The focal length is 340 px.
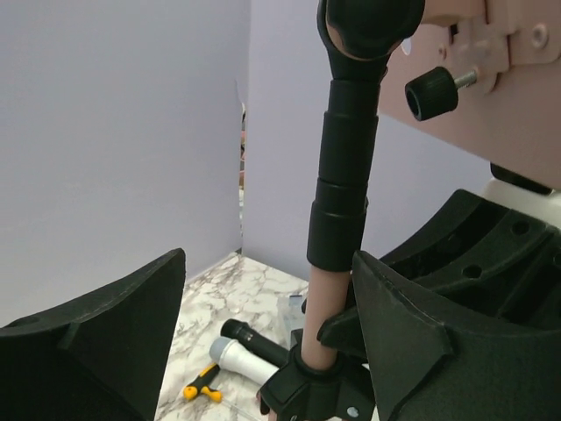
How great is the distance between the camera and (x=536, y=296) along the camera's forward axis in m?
0.168

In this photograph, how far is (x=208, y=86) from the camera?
2.381ft

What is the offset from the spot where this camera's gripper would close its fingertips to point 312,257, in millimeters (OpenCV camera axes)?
(20, 0, 5)

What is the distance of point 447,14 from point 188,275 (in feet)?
2.567

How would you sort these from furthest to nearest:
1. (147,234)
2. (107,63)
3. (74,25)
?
(147,234) > (107,63) > (74,25)

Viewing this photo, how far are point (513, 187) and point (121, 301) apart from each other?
0.215 meters

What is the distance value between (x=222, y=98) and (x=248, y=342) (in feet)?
1.708

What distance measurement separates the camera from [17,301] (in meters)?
0.502

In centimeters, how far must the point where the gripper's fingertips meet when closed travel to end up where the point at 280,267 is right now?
79.7

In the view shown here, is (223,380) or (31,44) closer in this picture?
(31,44)

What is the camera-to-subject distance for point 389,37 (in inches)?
4.60

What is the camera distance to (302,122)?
30.46 inches

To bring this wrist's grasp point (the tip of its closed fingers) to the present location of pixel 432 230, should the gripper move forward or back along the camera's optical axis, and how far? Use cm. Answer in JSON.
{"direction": "forward", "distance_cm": 5.1}

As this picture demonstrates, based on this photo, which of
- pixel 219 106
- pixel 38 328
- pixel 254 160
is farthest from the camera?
pixel 254 160

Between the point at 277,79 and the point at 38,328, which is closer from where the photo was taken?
the point at 38,328

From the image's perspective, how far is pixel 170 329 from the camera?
0.424 ft

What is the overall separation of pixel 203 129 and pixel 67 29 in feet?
1.020

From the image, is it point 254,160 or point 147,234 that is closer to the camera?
point 147,234

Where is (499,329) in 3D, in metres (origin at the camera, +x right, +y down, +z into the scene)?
(0.042, 0.022, 0.066)

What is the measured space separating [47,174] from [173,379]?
14.50 inches

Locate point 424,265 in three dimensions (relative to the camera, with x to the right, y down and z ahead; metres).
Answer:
(0.079, 0.028, 0.192)

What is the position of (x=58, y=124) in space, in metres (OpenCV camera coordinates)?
(-0.326, -0.130, 0.491)

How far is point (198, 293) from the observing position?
76.3 cm

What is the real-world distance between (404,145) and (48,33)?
0.602m

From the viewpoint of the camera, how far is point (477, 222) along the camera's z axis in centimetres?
19.3

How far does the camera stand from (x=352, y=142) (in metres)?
0.136

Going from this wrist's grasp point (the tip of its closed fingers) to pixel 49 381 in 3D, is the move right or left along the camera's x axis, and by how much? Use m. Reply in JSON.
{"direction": "left", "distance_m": 0.036}
